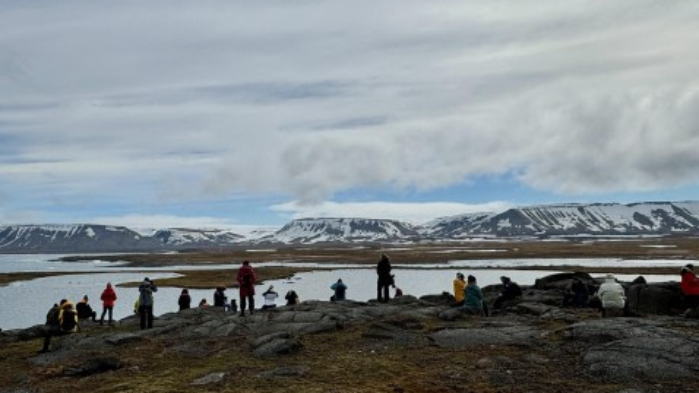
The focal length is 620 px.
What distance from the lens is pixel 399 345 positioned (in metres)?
28.7

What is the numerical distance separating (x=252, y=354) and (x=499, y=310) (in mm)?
18206

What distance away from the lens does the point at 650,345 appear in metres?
24.0

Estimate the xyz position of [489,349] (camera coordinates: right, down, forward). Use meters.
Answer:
(5.79, 6.51, 26.74)

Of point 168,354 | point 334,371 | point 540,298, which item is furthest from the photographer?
point 540,298

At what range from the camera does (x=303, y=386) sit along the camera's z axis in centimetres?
2156

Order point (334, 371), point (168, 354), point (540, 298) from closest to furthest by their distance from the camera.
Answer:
point (334, 371) < point (168, 354) < point (540, 298)

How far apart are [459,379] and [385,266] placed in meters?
23.8

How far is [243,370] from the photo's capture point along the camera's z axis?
81.2ft

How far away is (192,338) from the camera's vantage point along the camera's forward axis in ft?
109

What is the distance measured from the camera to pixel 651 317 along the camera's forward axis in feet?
103

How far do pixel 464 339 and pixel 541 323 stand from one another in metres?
5.44

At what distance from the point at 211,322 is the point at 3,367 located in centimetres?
1149

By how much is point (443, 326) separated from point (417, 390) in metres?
12.0

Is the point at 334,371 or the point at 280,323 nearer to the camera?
the point at 334,371

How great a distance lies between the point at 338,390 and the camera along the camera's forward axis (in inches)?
812

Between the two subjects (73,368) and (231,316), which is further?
(231,316)

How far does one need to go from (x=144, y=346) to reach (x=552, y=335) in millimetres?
20293

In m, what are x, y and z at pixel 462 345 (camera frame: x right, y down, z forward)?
(4.91, 6.63, 27.94)

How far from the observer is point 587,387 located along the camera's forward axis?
20203 millimetres

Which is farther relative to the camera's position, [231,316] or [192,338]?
[231,316]

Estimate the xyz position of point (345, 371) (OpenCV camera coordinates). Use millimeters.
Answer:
(-215, 6767, 23935)

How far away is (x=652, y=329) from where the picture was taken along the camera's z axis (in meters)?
26.8
